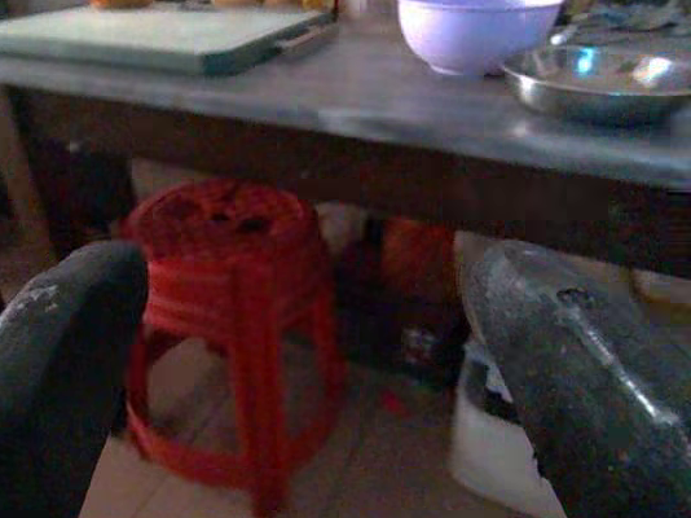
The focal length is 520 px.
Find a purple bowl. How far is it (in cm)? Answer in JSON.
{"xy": [462, 30], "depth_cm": 41.7}
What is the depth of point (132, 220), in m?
0.758
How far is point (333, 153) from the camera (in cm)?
42.4
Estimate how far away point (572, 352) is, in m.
0.069
